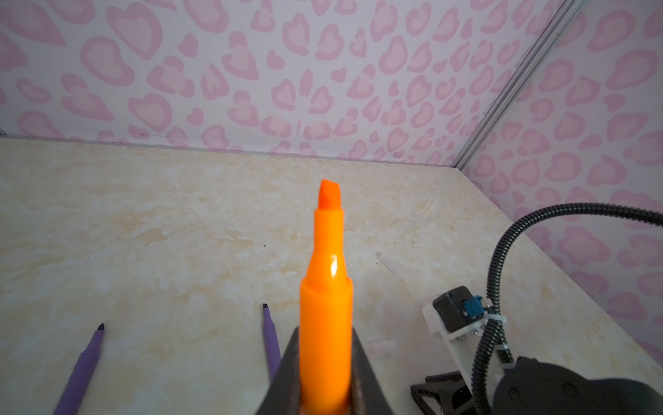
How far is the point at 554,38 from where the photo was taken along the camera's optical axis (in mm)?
587

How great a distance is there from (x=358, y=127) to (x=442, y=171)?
33.4cm

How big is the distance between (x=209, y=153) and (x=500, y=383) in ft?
1.83

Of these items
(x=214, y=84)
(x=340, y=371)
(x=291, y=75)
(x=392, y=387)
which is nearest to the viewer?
(x=340, y=371)

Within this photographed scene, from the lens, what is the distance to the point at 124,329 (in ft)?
0.85

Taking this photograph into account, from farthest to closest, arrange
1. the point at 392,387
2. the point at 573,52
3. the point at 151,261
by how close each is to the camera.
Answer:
1. the point at 573,52
2. the point at 151,261
3. the point at 392,387

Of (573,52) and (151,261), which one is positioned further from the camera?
(573,52)

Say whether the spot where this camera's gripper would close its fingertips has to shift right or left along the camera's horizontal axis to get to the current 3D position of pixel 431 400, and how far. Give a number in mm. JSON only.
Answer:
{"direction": "right", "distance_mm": 127}

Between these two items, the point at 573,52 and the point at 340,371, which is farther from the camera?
the point at 573,52

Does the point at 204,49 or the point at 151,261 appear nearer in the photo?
the point at 151,261

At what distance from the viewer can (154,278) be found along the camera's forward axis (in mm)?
304

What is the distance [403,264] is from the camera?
0.43m

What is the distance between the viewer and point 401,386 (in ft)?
0.96

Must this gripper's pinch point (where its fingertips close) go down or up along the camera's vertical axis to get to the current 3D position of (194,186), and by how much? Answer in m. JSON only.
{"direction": "up", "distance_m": 0.087}

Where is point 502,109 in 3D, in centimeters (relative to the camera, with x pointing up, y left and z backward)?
(27.7, -54.6, -70.1)

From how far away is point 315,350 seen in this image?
61 mm

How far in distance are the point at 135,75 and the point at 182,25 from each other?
0.12 meters

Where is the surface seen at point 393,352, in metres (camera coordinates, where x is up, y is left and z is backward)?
(-0.186, -0.098, -0.318)

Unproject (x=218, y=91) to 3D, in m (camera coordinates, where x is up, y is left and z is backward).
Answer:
(0.225, 0.215, -0.481)

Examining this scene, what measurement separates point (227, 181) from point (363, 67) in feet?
1.27

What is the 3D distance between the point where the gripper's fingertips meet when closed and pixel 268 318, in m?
0.23

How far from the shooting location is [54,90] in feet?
1.33

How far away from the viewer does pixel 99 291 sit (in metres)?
0.28

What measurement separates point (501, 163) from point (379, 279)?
0.62 metres

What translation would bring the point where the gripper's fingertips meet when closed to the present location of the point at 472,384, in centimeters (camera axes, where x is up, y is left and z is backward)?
(-8.0, -12.0, -9.0)

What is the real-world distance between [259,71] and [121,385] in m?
0.50

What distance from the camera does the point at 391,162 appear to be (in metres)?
0.75
